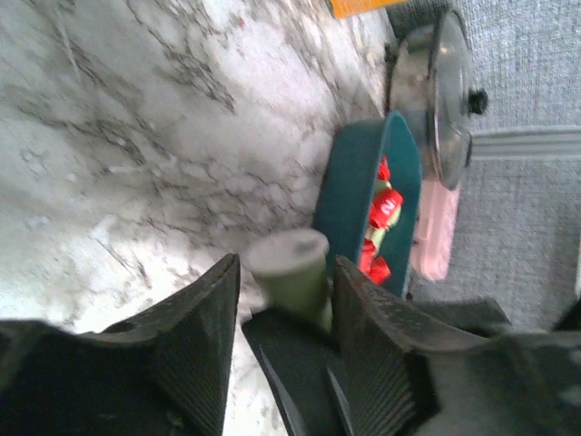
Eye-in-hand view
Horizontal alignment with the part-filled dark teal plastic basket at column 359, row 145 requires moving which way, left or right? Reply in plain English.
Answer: The lateral correction needed for the part-filled dark teal plastic basket at column 359, row 145 is to the right.
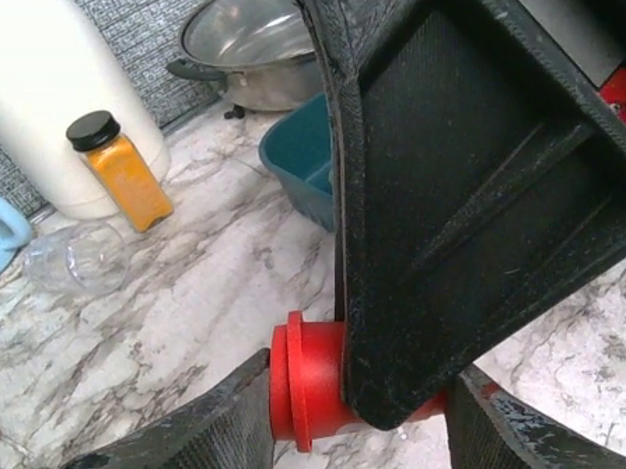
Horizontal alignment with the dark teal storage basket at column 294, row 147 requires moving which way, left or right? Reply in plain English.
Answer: The lateral correction needed for the dark teal storage basket at column 294, row 147 is to the left.
